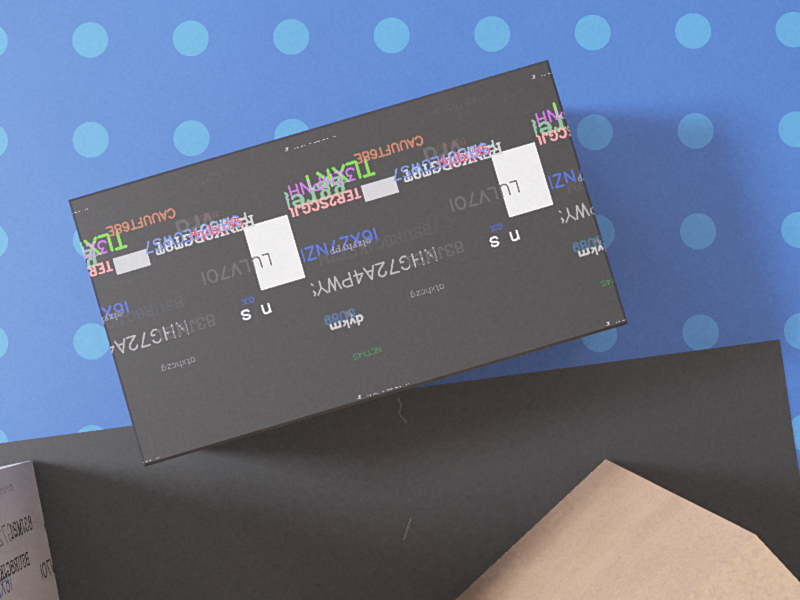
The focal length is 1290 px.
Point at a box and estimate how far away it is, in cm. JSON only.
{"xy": [347, 262], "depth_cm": 33.8}
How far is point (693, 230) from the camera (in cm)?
40.6
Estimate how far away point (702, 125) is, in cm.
40.8
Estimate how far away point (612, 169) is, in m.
0.407
